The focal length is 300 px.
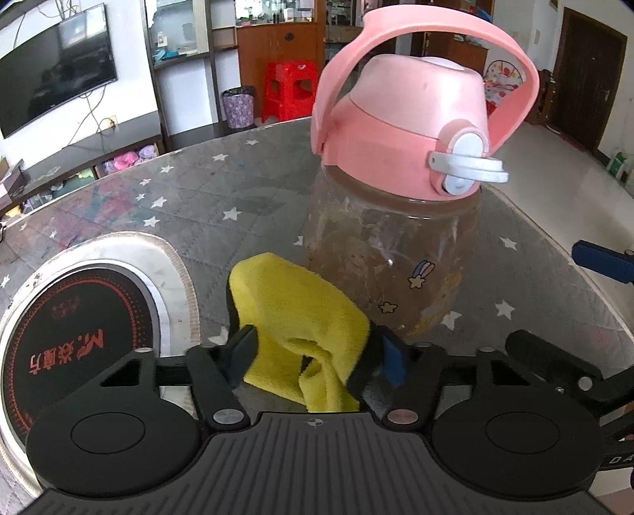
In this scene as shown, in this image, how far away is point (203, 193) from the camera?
1.233 ft

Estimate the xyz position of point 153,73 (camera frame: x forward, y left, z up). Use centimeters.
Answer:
(133.1, 98.1, 113.5)

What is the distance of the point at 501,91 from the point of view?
2.752 meters

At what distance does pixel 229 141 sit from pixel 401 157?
0.447 metres

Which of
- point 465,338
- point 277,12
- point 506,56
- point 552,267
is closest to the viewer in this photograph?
point 465,338

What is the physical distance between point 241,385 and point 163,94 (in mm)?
2236

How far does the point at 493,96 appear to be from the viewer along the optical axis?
2.838 m

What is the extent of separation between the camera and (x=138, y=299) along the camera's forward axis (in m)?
0.261

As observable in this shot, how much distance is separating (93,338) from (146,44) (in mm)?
1821

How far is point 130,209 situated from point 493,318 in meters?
0.468

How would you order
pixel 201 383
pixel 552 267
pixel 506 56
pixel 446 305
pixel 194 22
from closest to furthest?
pixel 201 383 → pixel 446 305 → pixel 552 267 → pixel 194 22 → pixel 506 56

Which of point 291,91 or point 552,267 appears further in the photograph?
point 291,91

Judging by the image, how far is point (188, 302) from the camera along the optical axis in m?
0.259

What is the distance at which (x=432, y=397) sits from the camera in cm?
7.0

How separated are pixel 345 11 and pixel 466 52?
6.768 ft

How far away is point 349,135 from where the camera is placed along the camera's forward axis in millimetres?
133

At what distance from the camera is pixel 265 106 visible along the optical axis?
212.2 cm

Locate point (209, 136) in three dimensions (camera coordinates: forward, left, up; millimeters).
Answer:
(1926, 773, 903)

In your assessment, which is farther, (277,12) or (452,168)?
(277,12)

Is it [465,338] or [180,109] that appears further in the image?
[180,109]

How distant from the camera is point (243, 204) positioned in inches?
14.10

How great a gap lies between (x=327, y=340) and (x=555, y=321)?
278mm

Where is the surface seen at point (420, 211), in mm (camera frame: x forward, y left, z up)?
(135, -51, 23)
